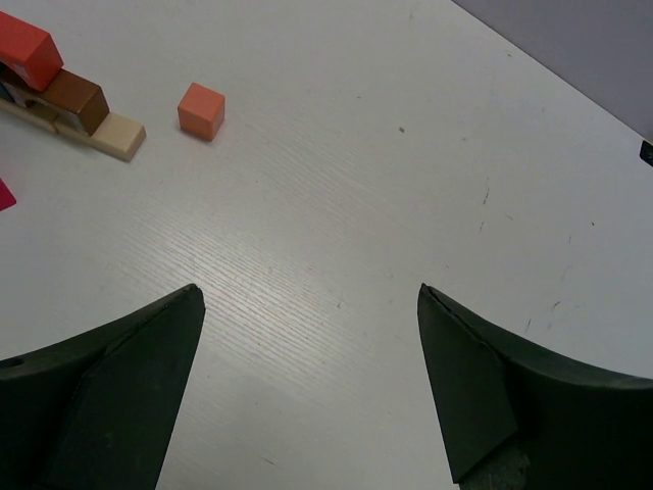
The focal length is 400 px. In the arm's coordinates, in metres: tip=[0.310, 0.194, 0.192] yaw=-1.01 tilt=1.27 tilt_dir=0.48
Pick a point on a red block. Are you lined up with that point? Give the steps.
Red block: at (7, 199)
Going straight down, the gripper lands at: (262, 351)
Offset right in the image ≈ -0.194 m
Offset up in the image ≈ 0.102 m
Image right, in the arm's axes = (cos(yaw), sin(yaw)) = (cos(-1.01), sin(-1.01)) = (0.532, -0.847)
Image up, in the arm's axes = (-sin(yaw), cos(yaw)) = (0.847, 0.532)
Move = offset right × image right + offset up × image up = -0.194 × (0.532, -0.847) + 0.102 × (0.847, 0.532) = (-0.017, 0.219) m
Target = tip + move = (0.310, 0.194) + (-0.017, 0.219) = (0.293, 0.413) m
Length of the move = √((-0.017)² + 0.219²) = 0.220 m
Lined up (within 0.02 m)? 0.220 ≥ 0.02, so no
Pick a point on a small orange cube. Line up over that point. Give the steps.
Small orange cube: at (200, 109)
Going straight down, the gripper lands at: (262, 351)
Offset right in the image ≈ -0.066 m
Offset up in the image ≈ 0.188 m
Image right, in the arm's axes = (cos(yaw), sin(yaw)) = (cos(-1.01), sin(-1.01)) = (0.532, -0.847)
Image up, in the arm's axes = (-sin(yaw), cos(yaw)) = (0.847, 0.532)
Move = offset right × image right + offset up × image up = -0.066 × (0.532, -0.847) + 0.188 × (0.847, 0.532) = (0.124, 0.156) m
Target = tip + move = (0.310, 0.194) + (0.124, 0.156) = (0.434, 0.350) m
Length of the move = √(0.124² + 0.156²) = 0.199 m
Lined up to begin with (within 0.02 m)? 0.199 ≥ 0.02, so no
